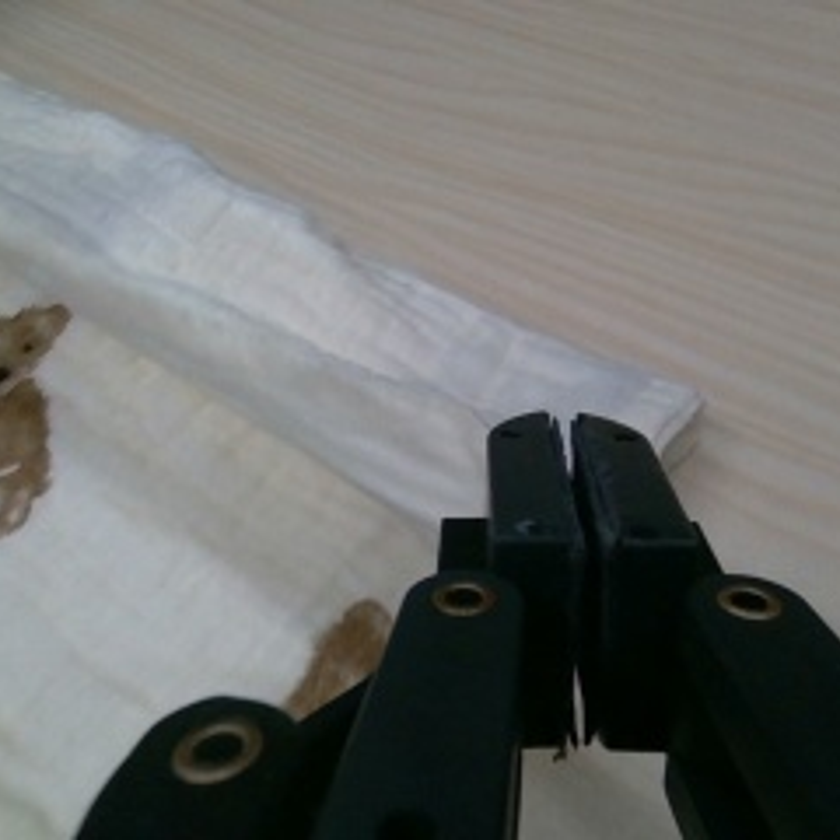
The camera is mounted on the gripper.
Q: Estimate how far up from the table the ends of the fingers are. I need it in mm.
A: 64
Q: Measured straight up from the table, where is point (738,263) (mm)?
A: 0
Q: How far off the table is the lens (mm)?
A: 159
